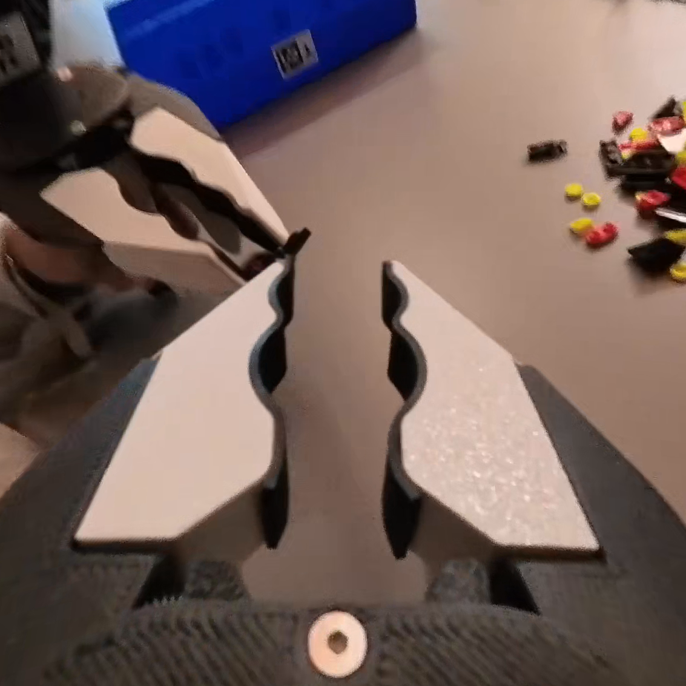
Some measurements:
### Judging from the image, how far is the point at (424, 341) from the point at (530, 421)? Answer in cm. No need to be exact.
3 cm

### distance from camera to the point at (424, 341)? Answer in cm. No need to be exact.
10 cm

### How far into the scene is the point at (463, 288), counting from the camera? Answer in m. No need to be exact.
0.24 m

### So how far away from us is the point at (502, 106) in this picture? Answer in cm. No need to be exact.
33 cm

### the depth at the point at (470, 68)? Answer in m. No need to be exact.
0.38 m

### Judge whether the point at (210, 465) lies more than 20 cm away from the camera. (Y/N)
N

